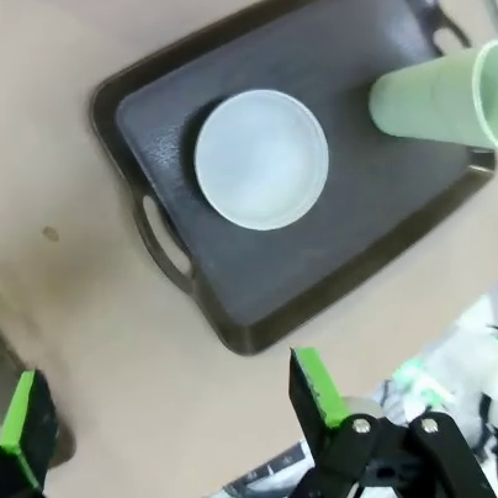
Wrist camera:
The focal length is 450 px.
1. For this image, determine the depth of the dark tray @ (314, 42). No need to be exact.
16 inches.
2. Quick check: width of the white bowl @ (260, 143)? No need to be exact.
4 inches.
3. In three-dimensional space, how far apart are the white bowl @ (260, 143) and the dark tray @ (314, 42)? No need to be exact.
5 inches.
